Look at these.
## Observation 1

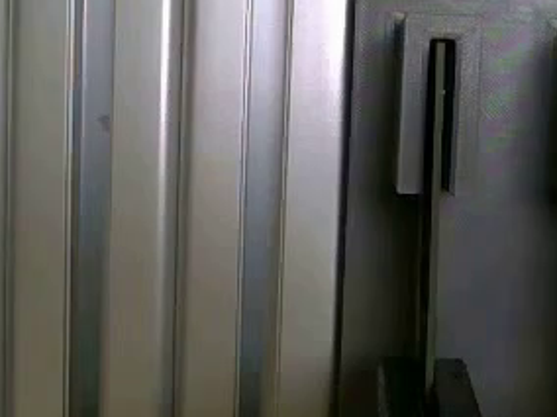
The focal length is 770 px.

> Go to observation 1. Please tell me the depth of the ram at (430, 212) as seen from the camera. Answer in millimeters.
Around 150 mm
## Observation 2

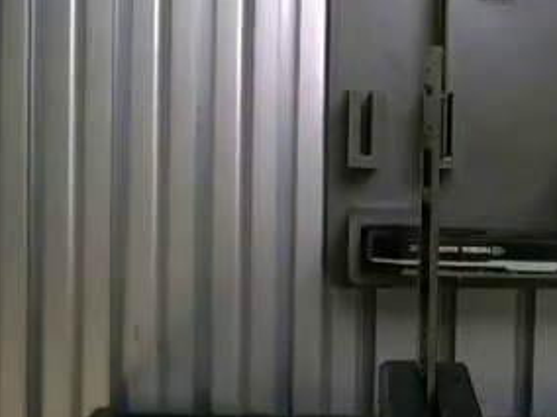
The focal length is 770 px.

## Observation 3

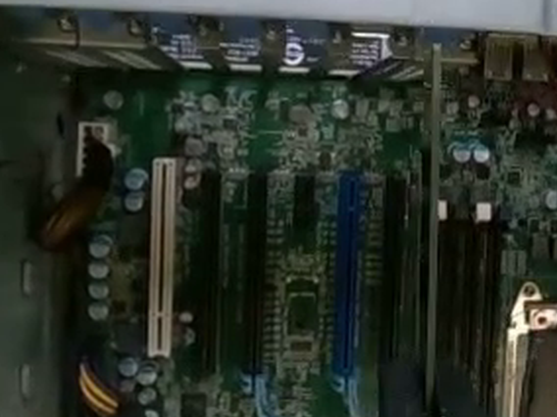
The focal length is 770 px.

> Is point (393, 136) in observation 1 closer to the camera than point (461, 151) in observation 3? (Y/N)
Y
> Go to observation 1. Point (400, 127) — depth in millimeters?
Around 148 mm
